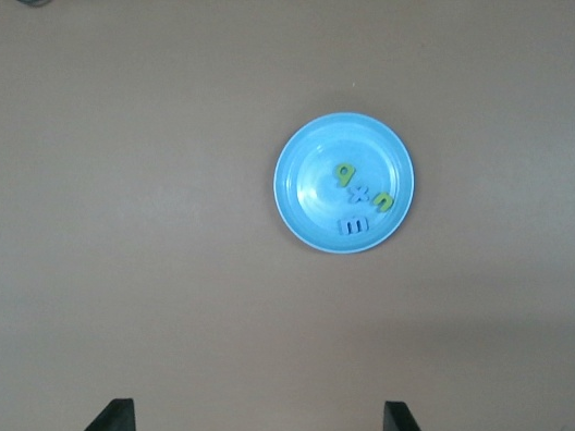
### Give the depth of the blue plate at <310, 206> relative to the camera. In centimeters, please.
63.2 cm

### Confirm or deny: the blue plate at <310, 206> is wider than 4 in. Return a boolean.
true

